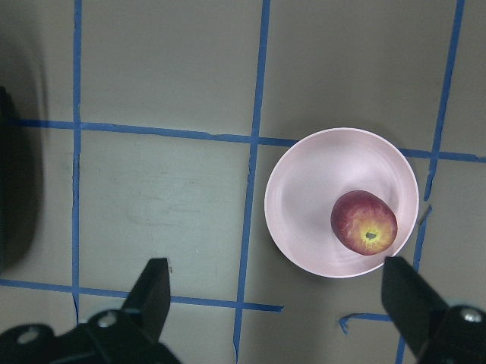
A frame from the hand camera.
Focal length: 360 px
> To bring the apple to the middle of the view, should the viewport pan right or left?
right
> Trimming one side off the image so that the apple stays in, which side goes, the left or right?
left
